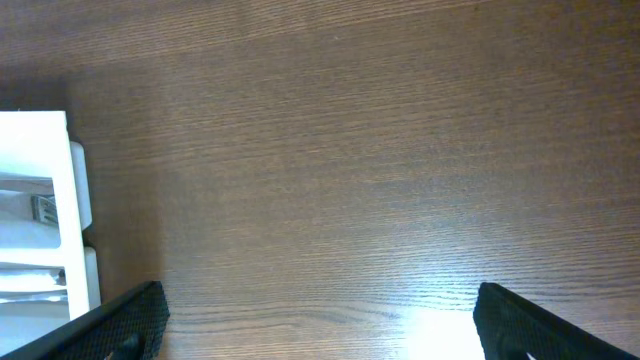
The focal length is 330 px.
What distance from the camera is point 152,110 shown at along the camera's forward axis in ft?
0.99

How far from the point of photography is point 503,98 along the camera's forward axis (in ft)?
0.93

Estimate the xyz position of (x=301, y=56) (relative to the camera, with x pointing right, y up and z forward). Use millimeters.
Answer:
(-14, 109, 289)

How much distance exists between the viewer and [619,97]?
278 mm

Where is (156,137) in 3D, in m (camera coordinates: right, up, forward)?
(-0.152, 0.039, 0.306)

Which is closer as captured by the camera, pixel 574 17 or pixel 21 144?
pixel 574 17

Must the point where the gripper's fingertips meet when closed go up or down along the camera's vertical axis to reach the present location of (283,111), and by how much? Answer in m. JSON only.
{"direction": "up", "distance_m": 0.096}

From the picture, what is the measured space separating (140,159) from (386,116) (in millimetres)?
235

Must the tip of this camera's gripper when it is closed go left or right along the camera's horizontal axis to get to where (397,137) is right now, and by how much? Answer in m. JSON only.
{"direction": "right", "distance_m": 0.073}

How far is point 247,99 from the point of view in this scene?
296 millimetres

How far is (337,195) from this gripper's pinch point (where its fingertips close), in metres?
0.21

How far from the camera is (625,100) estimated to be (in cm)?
27.8

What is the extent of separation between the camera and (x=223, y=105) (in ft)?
0.98

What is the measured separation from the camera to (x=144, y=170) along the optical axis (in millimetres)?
310

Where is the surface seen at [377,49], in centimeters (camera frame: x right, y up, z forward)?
(5.3, 11.4, 28.4)

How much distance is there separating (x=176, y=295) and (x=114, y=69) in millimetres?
226

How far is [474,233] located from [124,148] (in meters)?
0.34

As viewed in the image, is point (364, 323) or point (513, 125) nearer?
point (513, 125)

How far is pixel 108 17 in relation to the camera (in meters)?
0.29

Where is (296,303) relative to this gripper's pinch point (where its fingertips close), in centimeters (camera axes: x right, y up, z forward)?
(-2.0, -8.8, 22.3)

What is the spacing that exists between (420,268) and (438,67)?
0.18 meters

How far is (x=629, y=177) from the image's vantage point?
0.28 m

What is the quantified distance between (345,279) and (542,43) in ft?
0.90

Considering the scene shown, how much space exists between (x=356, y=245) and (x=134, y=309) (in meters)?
0.24

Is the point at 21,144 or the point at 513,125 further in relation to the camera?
the point at 21,144
